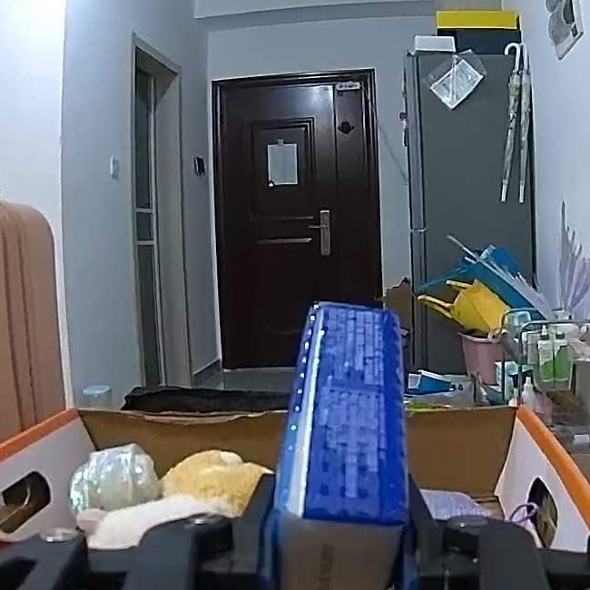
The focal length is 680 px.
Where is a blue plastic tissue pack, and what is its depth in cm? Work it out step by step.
Pixel: (342, 452)
Edges: (276, 486), (407, 486)
Size in pixels = 407 - 276 = 131 px
True size ≈ 2.3 cm
Distance from the camera = focal length · true size / size in pixels = 680 · 2.3 / 131 = 11.9 cm
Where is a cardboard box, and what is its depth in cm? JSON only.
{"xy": [504, 456], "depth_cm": 45.4}
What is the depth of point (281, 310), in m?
4.814
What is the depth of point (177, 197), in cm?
404.8
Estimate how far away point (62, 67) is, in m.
2.556
